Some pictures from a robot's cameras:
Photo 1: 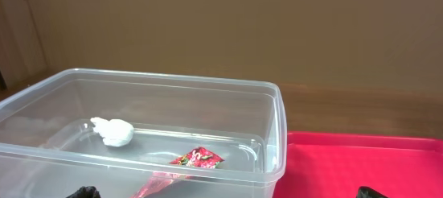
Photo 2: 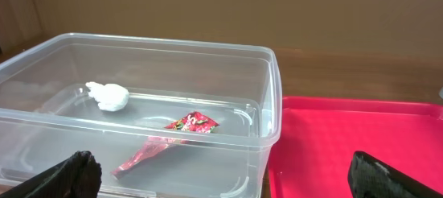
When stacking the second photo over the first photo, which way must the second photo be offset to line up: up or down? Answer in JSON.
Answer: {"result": "down"}
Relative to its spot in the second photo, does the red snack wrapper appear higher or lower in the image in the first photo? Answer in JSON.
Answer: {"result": "lower"}
